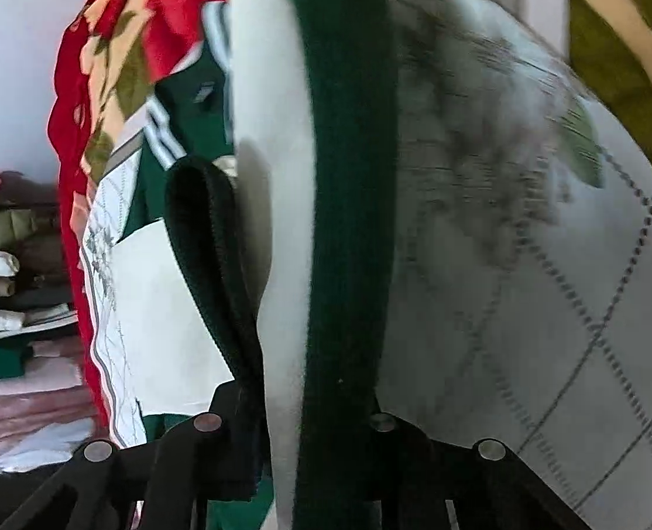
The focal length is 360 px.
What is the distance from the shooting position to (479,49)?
0.132 m

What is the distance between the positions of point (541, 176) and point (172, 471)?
155mm

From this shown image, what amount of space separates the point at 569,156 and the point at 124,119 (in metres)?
0.499

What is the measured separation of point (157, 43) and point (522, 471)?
0.478 meters

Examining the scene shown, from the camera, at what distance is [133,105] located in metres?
0.389

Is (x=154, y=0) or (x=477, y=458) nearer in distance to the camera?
(x=477, y=458)

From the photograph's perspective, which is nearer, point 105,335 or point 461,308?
point 461,308

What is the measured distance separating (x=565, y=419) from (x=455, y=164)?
124mm

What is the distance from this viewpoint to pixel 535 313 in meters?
0.132

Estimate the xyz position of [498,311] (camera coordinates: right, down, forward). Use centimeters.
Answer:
(7.5, 2.0, 14.3)

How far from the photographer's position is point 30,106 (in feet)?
2.686

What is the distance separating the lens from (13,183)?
3.772ft

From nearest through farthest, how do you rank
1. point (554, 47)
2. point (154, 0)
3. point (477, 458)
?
1. point (477, 458)
2. point (554, 47)
3. point (154, 0)

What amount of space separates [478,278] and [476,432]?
75mm

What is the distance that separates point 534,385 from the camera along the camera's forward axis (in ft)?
0.438

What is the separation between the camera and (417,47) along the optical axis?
15.1cm

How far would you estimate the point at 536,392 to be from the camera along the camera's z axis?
0.435 ft

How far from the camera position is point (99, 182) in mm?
487

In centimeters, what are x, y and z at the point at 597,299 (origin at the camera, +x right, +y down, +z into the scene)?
(10.9, 1.4, 11.4)

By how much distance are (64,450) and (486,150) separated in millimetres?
1960

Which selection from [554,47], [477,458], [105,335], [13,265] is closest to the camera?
[477,458]

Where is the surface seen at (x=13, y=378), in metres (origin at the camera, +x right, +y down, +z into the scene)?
(-1.312, 0.496, 1.063)

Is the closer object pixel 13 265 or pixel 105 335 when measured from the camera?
pixel 105 335
